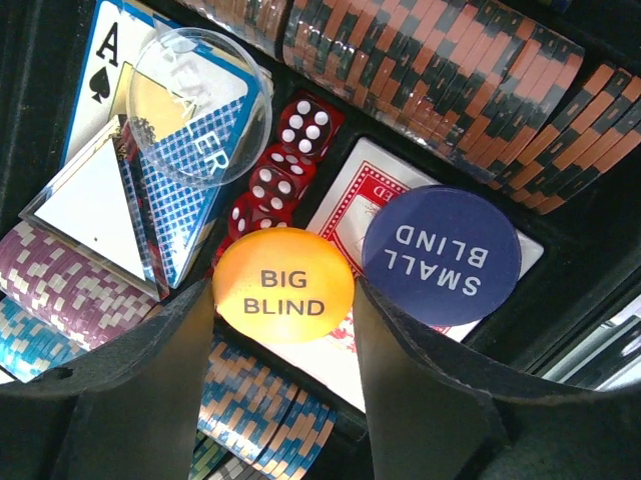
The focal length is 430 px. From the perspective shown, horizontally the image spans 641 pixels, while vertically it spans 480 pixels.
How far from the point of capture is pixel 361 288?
0.14 meters

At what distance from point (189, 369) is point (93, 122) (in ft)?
0.33

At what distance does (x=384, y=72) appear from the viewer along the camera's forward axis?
108 mm

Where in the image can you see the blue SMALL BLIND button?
(443,255)

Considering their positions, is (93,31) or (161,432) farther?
(93,31)

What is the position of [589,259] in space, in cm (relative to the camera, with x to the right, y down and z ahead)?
(7.3, 0.5, 12.4)

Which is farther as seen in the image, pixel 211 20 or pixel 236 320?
pixel 236 320

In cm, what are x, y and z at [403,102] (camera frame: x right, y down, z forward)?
(2.1, -3.5, 11.2)

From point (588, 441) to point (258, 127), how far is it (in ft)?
0.39

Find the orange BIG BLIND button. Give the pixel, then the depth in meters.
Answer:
[283, 283], 0.141 meters

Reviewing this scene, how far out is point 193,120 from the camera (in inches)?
5.38

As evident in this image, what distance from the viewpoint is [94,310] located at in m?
0.16

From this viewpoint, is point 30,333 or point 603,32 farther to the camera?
point 30,333

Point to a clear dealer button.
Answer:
(200, 105)

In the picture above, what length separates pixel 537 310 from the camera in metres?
0.13

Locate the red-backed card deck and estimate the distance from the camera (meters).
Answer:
(356, 191), 0.140 meters

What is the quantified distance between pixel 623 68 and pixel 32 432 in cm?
13.8

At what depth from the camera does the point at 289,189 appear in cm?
14.4

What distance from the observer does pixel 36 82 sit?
0.14 metres

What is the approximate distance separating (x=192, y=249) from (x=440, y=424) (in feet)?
0.39

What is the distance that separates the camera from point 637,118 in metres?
0.10
